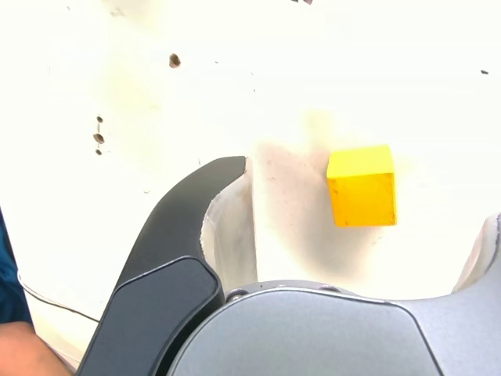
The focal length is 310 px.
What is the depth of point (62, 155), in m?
0.317
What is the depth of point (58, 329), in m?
0.562
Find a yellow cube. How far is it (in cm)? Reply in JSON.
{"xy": [362, 186], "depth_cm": 19.3}
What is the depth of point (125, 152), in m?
0.289
